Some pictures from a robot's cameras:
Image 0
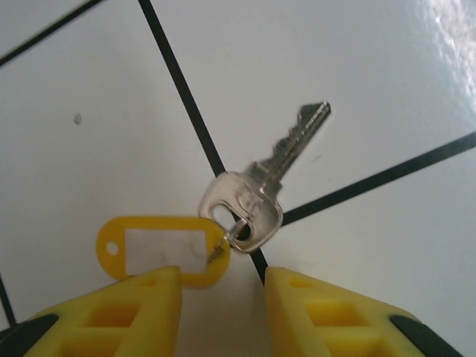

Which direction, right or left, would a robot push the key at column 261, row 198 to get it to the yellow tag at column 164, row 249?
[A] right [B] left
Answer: [B] left
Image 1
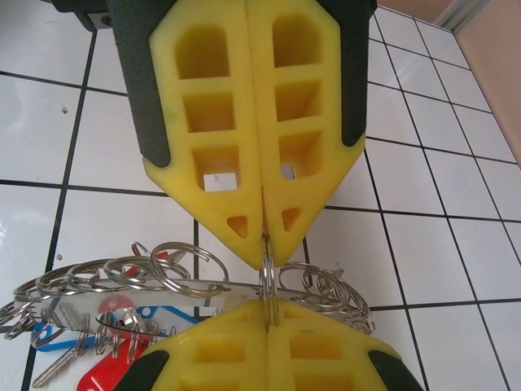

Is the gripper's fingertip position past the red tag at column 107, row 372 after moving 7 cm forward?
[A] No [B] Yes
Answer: [B] Yes
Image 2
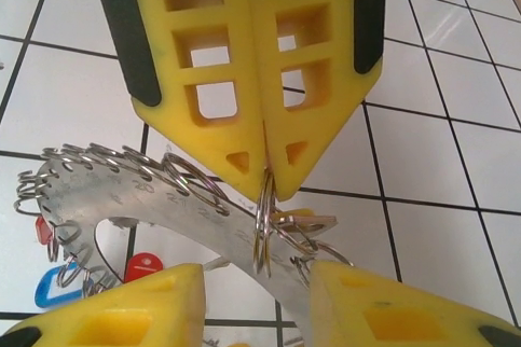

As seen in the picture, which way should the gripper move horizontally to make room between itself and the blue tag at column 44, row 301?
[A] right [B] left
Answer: [A] right
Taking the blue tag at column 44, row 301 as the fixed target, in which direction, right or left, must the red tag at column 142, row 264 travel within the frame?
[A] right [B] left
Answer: [B] left
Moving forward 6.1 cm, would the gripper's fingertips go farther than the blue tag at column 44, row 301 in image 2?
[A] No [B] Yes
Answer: [A] No
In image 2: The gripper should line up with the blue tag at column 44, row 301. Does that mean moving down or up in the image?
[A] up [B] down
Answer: [B] down
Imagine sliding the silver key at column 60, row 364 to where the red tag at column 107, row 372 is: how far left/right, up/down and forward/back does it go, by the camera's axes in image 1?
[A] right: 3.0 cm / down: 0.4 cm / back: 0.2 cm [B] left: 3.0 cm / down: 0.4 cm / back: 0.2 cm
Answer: [A] right: 3.0 cm / down: 0.4 cm / back: 0.2 cm
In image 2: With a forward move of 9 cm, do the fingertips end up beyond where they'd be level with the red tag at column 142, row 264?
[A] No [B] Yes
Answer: [A] No
